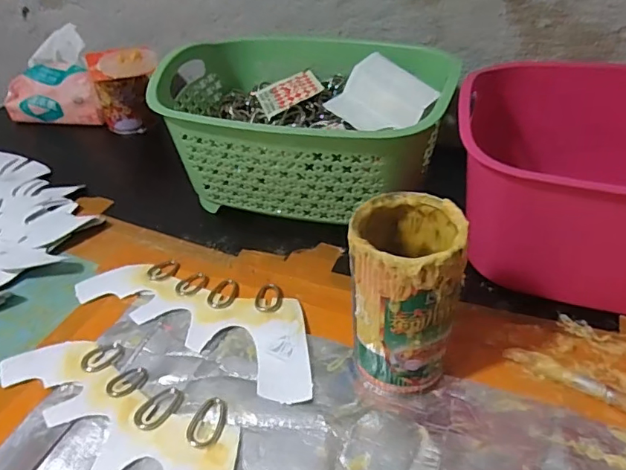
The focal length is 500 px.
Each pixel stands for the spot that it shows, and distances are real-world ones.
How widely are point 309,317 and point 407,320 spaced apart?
11.4 centimetres

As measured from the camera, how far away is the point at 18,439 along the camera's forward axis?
1.042 feet

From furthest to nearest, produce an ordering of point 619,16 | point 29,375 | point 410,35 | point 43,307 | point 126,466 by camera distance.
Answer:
1. point 410,35
2. point 619,16
3. point 43,307
4. point 29,375
5. point 126,466

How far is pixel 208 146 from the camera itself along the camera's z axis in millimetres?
428

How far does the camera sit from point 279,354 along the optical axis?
1.157 ft

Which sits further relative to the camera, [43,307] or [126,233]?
[126,233]

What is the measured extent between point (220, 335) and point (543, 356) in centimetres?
22.3

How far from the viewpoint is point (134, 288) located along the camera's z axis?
413 millimetres

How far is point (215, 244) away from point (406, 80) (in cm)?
22.6

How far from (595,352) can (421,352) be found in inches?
5.48

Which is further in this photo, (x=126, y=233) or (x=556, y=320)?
(x=126, y=233)

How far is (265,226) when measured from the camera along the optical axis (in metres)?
0.473

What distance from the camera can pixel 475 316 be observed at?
37.7 centimetres

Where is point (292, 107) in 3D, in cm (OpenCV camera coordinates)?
(-2.0, -12.5, 49.4)

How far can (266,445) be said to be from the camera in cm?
30.7

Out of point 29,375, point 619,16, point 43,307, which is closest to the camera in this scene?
point 29,375

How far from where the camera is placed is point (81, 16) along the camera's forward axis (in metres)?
0.685

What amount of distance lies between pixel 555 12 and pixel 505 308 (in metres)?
0.287

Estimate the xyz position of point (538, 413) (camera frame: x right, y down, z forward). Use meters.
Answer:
(0.141, 0.111, 0.314)

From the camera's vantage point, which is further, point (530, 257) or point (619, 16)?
point (619, 16)

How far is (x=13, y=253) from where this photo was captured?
445 millimetres

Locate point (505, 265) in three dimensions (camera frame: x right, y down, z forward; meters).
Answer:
(0.147, 0.023, 0.384)
